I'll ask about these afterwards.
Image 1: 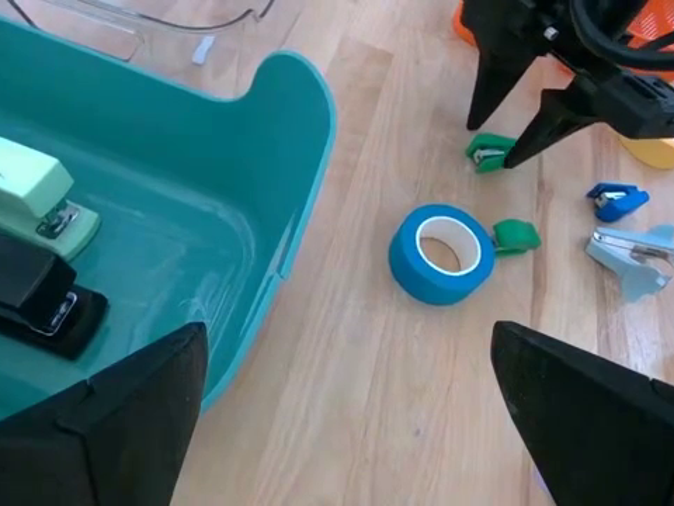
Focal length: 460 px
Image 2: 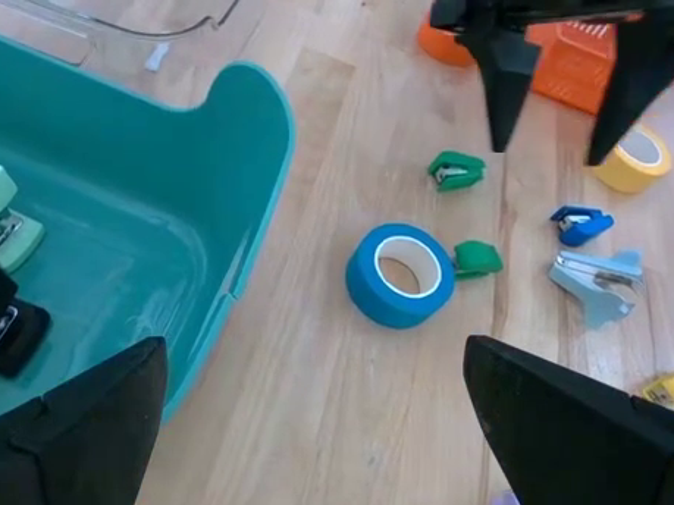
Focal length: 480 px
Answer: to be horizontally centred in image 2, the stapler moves left.
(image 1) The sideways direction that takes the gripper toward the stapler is left.
